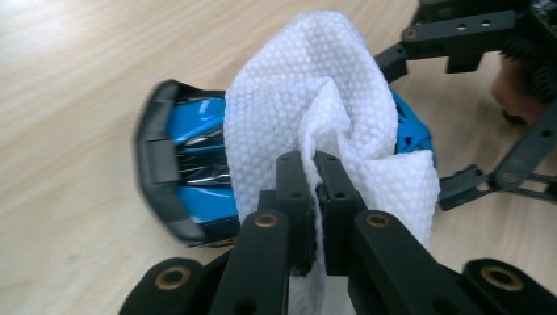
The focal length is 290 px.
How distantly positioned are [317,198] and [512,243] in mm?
155

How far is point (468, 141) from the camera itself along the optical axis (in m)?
0.19

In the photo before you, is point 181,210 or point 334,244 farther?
point 181,210

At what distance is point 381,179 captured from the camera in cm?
9.4

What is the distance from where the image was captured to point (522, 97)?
0.535ft

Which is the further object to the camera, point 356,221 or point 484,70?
point 484,70

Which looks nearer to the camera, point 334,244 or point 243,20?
point 334,244

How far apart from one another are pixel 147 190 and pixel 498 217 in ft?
0.64

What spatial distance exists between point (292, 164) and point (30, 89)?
0.448 feet

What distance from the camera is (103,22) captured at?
163 millimetres

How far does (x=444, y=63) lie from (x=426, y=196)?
0.18m

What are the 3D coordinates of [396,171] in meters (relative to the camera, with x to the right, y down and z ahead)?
(0.039, 0.005, 0.095)

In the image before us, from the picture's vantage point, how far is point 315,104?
10.2cm

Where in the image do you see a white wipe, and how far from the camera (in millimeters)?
[315,125], 99 millimeters

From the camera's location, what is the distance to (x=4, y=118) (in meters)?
0.13

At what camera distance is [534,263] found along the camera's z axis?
0.535ft

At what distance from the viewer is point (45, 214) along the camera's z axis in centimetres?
11.5

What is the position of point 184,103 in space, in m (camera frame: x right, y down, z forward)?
(-0.039, -0.023, 0.119)
